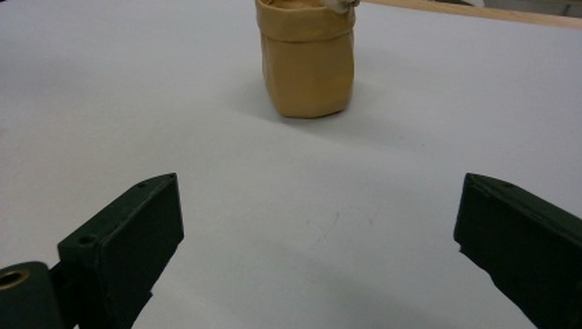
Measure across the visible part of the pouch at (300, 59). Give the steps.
Real span ≈ 6.2 cm
Endpoints: (262, 59), (353, 59)
Apparent span = 353 − 262 = 91 px
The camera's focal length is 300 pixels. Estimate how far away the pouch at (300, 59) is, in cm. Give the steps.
Distance from the camera = focal length × real span ÷ apparent span = 300 × 6.2 ÷ 91 = 20.4 cm
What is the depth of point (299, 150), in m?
0.20
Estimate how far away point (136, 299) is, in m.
0.07
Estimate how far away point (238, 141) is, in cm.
21.3
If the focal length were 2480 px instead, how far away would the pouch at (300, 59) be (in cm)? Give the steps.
Distance from the camera = focal length × real span ÷ apparent span = 2480 × 6.2 ÷ 91 = 169.0 cm
